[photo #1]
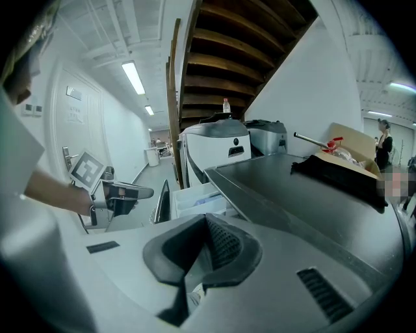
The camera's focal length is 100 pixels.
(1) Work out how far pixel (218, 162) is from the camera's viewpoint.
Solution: around 0.66 m
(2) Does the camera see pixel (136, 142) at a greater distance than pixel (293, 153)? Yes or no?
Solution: yes
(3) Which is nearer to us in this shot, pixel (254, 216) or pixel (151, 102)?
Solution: pixel (254, 216)
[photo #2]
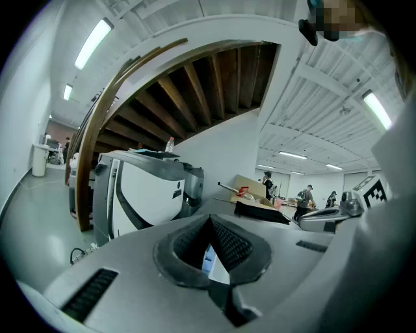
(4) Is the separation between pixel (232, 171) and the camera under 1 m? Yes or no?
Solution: no
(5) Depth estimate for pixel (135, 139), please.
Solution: around 1.22 m
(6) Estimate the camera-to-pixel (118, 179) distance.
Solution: around 0.45 m
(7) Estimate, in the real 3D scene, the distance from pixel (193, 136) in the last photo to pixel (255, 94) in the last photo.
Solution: around 1.35 m
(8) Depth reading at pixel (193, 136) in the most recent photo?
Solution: around 1.78 m
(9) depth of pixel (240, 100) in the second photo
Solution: around 1.46 m
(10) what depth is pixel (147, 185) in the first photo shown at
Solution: around 2.24 m
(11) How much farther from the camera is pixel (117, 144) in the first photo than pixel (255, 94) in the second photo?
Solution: 0.45 m
